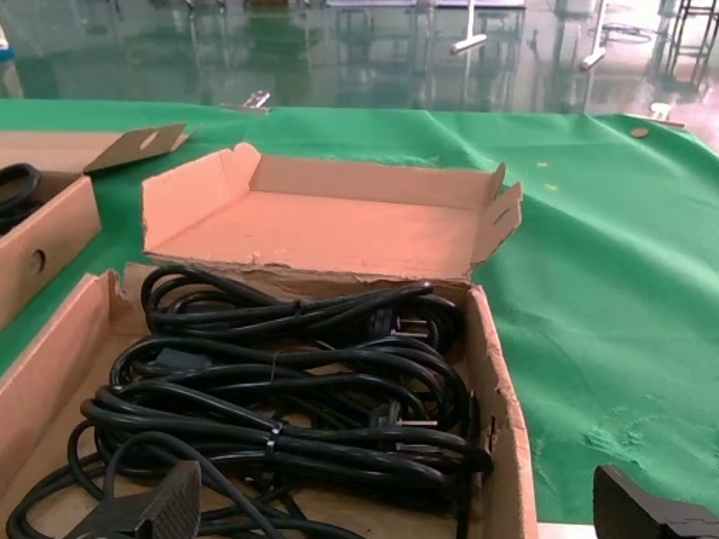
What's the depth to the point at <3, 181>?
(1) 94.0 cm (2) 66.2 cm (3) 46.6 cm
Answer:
(3) 46.6 cm
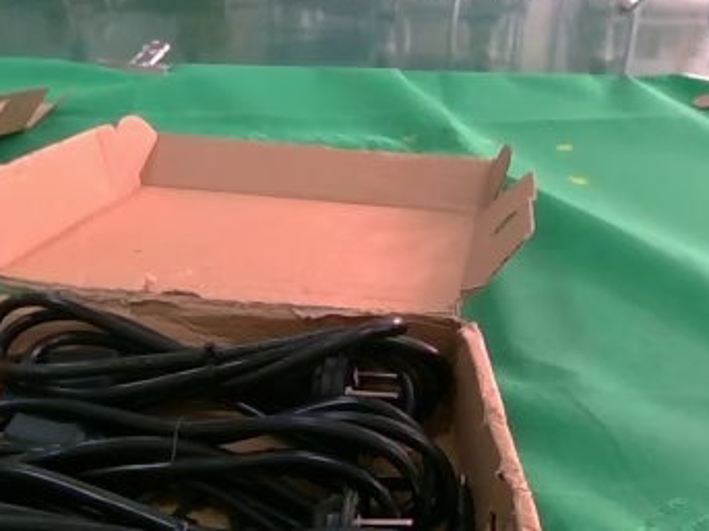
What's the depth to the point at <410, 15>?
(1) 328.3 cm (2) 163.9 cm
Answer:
(1) 328.3 cm
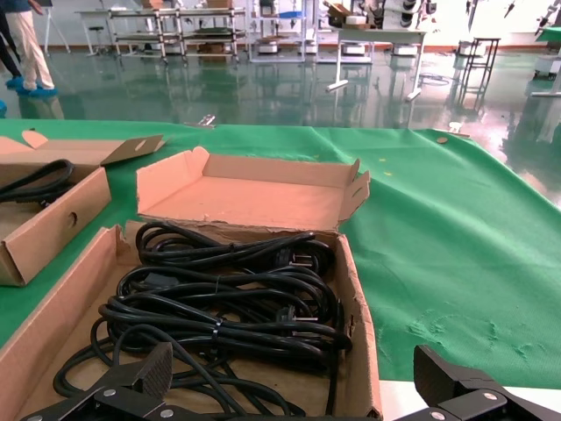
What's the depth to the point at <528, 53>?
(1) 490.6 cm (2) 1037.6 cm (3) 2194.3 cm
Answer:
(1) 490.6 cm
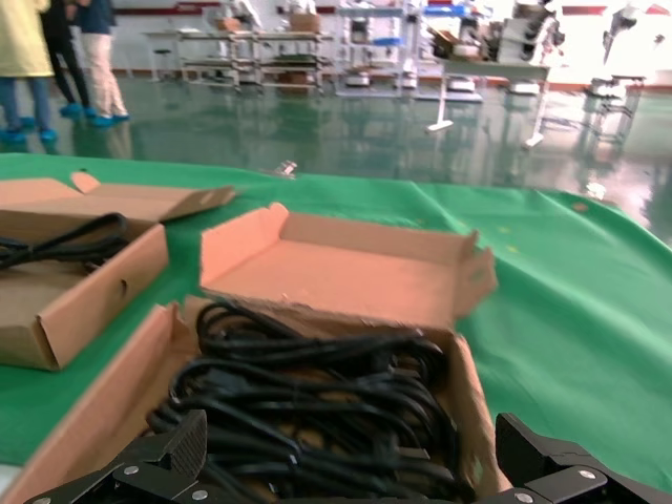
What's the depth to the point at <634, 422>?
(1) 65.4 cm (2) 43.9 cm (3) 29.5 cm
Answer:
(3) 29.5 cm
